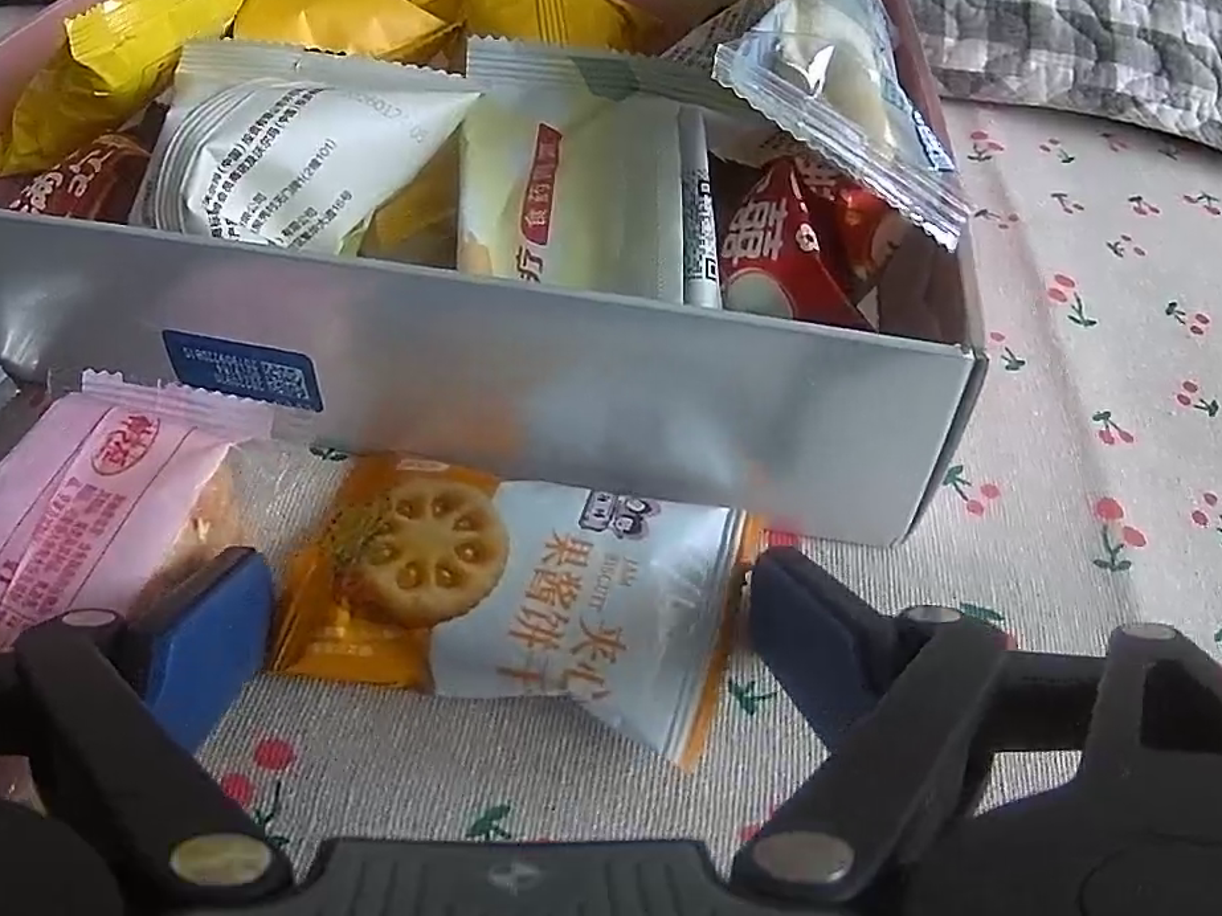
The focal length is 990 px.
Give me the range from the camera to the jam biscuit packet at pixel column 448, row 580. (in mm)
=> 145 mm
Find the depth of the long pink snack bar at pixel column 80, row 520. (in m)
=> 0.134 m
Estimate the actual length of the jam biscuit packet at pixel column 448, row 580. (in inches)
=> 2.6 in
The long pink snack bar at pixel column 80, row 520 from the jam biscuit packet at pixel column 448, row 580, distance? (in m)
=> 0.056 m
